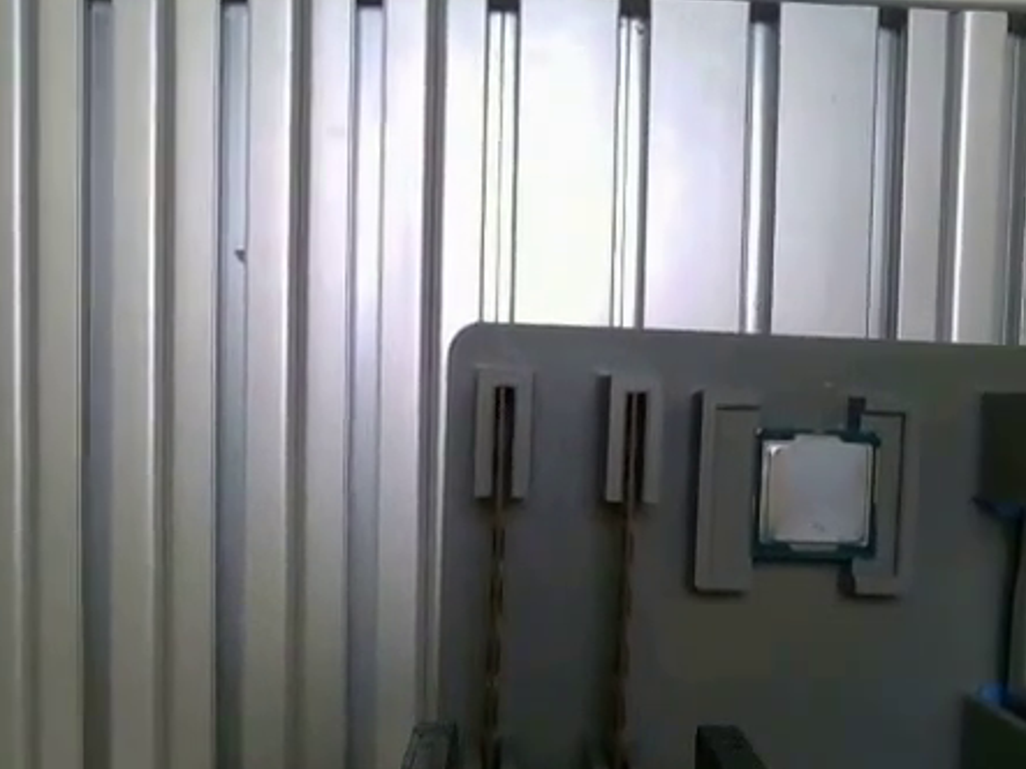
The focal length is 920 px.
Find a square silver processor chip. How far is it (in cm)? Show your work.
Position in the image: (814, 501)
Endpoints: (812, 555), (818, 434)
Size in pixels = sqrt((818 - 812)^2 + (555 - 434)^2) = 121 px
True size: about 3.5 cm
Distance = focal length * true size / size in pixels = 920 * 3.5 / 121 = 26.6 cm
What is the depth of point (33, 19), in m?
0.27
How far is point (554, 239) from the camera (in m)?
0.27
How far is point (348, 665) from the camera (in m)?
0.28
